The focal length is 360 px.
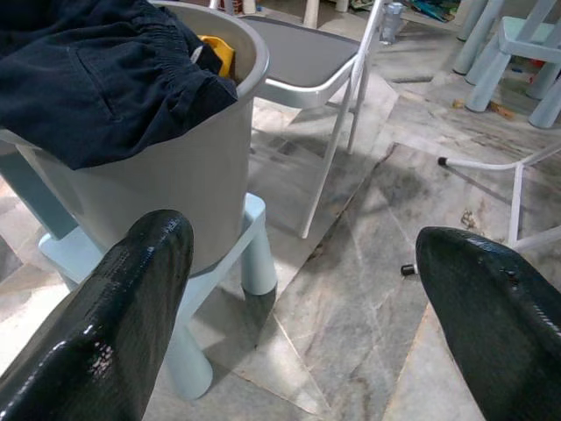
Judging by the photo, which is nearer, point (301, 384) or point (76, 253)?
point (76, 253)

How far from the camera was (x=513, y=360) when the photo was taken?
65 millimetres

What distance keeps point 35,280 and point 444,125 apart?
144.3 cm

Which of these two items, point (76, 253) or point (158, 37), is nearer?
point (158, 37)

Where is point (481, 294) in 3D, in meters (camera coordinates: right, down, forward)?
(0.041, 0.018, 0.072)

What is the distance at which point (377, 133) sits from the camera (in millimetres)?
1332

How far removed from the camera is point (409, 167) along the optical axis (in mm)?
1212

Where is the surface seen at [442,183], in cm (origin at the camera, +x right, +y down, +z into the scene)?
(53.2, -8.3, 116.8)

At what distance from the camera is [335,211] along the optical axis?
1.062 metres

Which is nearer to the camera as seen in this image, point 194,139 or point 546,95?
point 194,139

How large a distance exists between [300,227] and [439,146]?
67.2cm

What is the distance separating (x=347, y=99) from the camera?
851 millimetres

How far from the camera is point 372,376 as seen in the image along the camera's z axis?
761 millimetres

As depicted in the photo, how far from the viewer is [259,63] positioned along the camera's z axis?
1.314 feet

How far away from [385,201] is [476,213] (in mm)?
283

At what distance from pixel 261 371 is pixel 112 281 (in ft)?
2.540

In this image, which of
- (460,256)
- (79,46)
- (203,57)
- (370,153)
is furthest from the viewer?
(370,153)

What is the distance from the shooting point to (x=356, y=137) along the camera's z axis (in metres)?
1.307

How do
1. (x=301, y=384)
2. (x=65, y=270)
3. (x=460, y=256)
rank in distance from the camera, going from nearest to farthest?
(x=460, y=256), (x=65, y=270), (x=301, y=384)

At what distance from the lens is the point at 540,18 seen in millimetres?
1274

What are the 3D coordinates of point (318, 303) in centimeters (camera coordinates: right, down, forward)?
(9.1, 23.1, 86.8)

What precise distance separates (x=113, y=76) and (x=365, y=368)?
738mm

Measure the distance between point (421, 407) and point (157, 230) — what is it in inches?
32.37
